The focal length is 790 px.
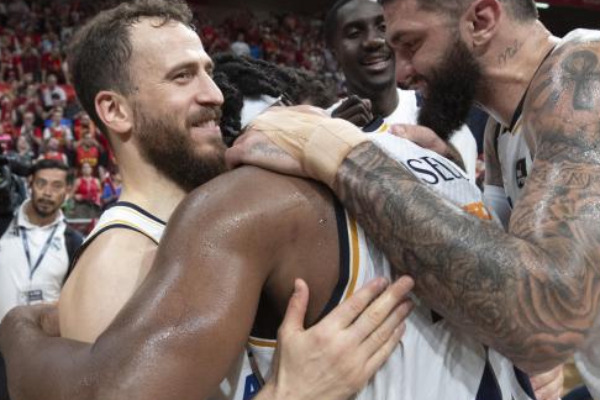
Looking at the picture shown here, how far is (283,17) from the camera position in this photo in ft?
69.1

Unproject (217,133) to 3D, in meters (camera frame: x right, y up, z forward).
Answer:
(-0.21, 0.17, 2.04)

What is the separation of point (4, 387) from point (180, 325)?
387 cm

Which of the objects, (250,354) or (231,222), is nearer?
(231,222)

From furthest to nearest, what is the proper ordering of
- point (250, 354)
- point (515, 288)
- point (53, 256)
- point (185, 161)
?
point (53, 256), point (185, 161), point (250, 354), point (515, 288)

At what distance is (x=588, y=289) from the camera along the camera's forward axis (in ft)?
4.01

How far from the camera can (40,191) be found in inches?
203

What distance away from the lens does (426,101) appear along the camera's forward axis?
1.84 m

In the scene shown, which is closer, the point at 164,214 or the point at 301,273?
the point at 301,273

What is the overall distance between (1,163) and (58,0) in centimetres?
1583

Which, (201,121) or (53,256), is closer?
(201,121)

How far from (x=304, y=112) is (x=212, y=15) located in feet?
66.7

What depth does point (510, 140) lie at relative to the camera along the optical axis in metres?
1.79

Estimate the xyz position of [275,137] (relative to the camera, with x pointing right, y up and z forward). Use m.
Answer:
(-0.04, 0.10, 1.34)

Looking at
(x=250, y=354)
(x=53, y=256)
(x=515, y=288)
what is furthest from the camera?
(x=53, y=256)

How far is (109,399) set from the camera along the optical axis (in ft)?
3.83

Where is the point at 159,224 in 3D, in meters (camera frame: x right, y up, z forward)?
(-0.32, -0.06, 1.83)

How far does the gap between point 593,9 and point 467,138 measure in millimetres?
21357

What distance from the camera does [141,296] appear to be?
122 cm

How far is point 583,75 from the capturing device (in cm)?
145

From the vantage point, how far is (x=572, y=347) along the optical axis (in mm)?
1240

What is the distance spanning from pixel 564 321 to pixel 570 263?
0.09 metres

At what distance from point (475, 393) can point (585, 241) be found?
0.35 m
